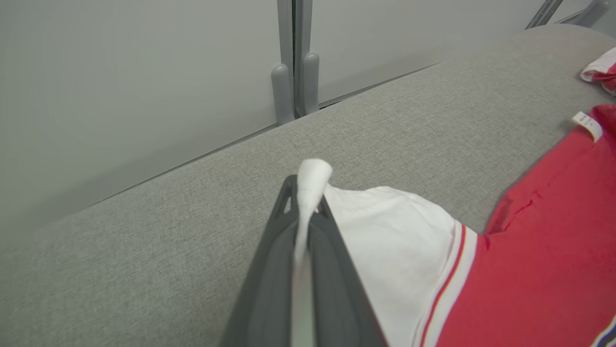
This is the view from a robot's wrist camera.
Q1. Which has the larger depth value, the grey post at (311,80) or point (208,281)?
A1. The grey post at (311,80) lies farther out.

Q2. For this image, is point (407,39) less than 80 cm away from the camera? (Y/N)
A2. Y

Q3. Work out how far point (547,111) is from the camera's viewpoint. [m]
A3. 0.244 m or so.

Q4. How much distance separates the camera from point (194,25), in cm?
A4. It's roughly 33.7 cm from the lens.

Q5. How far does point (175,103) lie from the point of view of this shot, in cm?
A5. I'd estimate 41.2 cm.

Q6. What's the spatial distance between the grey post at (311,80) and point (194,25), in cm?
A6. Estimated: 24.9 cm.

